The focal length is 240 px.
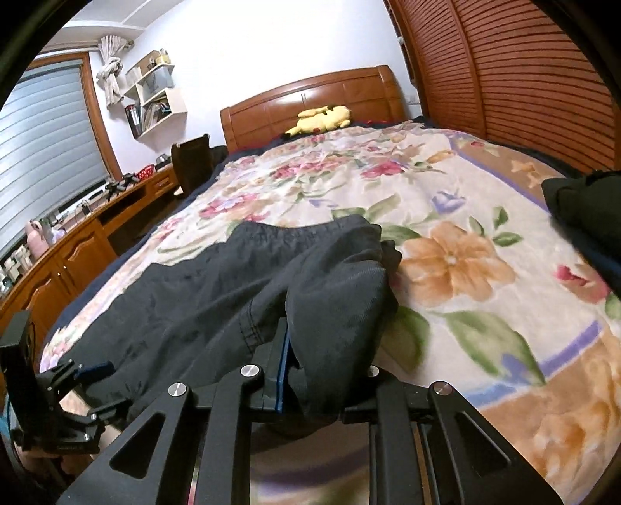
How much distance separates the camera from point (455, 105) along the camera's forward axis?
0.836m

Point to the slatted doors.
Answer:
(523, 78)

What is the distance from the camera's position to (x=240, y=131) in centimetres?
164.2

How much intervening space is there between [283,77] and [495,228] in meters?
1.863

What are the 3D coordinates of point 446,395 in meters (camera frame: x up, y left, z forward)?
(-0.041, -0.044, 0.063)

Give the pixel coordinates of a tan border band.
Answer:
[504, 163]

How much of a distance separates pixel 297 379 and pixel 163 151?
246.3 centimetres

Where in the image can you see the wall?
[252,46]

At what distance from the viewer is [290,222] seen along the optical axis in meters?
0.512

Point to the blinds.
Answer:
(42, 128)

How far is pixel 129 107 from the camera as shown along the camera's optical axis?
135.4cm

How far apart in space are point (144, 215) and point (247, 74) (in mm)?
1313

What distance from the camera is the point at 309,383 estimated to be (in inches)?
2.95

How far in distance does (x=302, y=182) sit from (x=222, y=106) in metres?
1.508

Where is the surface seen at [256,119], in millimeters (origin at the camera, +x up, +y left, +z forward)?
(1107, 399, 1594)

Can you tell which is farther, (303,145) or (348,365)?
(303,145)

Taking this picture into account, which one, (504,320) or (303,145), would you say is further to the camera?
(303,145)

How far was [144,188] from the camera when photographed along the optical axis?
52.42 inches

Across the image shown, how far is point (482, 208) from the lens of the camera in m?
0.358

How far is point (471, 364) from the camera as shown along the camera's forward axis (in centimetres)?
16.4

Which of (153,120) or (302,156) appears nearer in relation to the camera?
(302,156)
